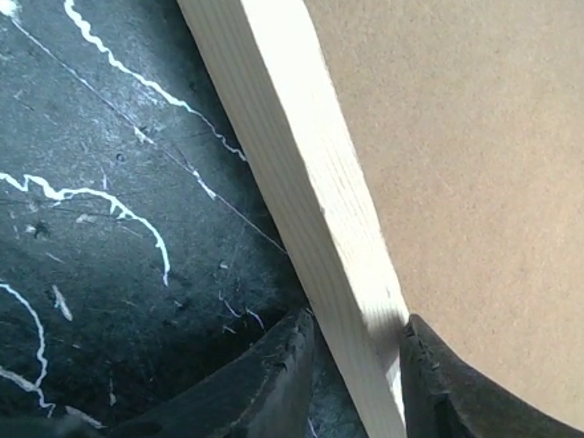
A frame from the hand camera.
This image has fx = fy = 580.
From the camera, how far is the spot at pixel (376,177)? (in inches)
6.0 inches

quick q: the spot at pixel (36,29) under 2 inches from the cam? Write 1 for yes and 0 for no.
0

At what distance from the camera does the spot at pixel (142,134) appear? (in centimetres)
11.6 centimetres

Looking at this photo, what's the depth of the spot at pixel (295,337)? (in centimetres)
12.3 centimetres

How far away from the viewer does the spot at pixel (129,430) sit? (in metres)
0.077 metres

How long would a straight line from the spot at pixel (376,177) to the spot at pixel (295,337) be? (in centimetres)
5.1 centimetres

